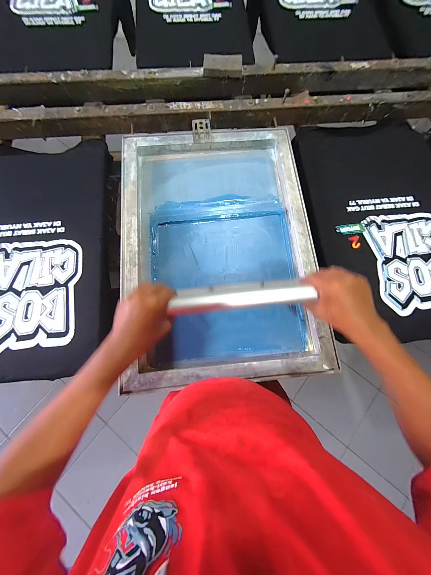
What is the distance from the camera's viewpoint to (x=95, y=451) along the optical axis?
1204 mm

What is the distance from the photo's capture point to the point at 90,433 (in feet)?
3.920

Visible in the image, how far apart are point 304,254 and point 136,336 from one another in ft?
1.408

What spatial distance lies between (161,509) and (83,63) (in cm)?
124.1

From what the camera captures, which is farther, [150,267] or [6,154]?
[6,154]

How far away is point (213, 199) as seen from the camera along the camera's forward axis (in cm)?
57.3

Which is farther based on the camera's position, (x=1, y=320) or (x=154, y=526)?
(x=1, y=320)

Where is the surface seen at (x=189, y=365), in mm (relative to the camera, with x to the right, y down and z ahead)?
(-59, 181, 483)

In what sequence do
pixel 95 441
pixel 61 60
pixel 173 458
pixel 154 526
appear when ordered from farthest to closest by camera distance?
pixel 95 441
pixel 61 60
pixel 173 458
pixel 154 526

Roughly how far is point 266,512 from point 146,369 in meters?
0.348

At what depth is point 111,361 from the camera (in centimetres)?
29.7

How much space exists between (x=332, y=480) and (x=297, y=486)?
0.034 m

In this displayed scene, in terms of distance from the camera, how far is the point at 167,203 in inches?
22.51

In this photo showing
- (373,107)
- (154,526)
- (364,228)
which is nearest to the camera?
(154,526)

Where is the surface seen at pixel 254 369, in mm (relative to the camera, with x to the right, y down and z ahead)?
(84, 176, 453)

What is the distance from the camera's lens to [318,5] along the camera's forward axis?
786 mm

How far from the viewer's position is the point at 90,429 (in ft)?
3.930

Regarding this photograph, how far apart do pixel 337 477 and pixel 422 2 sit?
5.089ft

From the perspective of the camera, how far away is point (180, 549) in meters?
0.165

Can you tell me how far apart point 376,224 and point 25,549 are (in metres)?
0.838

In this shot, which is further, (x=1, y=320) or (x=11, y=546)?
(x=1, y=320)

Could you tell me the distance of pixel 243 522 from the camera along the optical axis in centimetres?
17.5

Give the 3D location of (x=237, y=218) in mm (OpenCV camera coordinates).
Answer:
(60, -187, 571)
